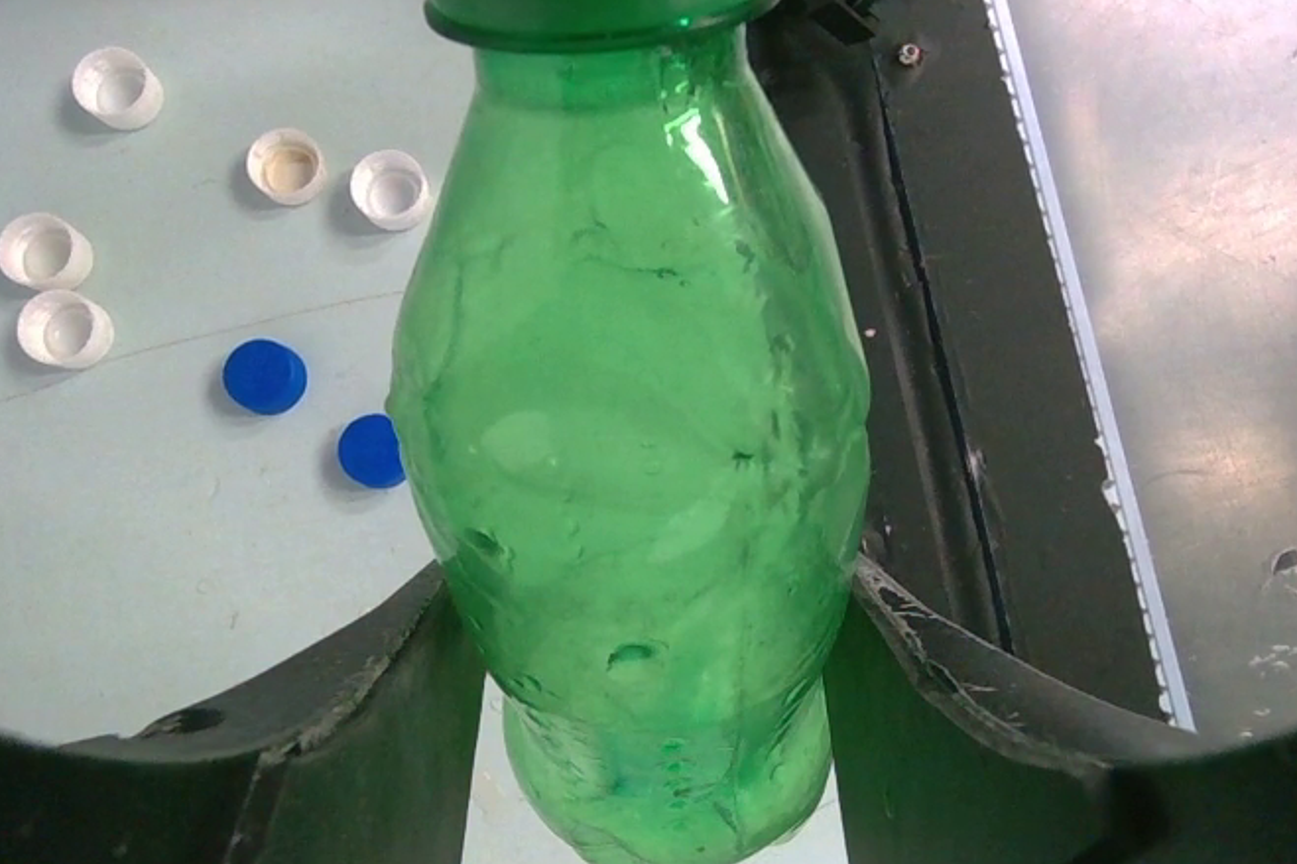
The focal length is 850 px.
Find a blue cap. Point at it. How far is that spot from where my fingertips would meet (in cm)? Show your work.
Where the fingertips would meet: at (661, 559), depth ≈ 14.9 cm
Blue cap: at (264, 374), depth ≈ 34.5 cm
Forward = object depth - fingertip depth = 34.5 - 14.9 = 19.6 cm
Right of the fingertips ≈ -16.5 cm
Down from the fingertips ≈ -5.2 cm
Distance = √(forward² + right² + down²) = √(19.6² + (-16.5)² + (-5.2)²) = 26.1 cm
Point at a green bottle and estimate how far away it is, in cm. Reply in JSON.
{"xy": [622, 437], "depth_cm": 8.5}
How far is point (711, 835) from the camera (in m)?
0.131
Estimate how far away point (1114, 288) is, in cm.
37.0
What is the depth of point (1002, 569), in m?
0.350
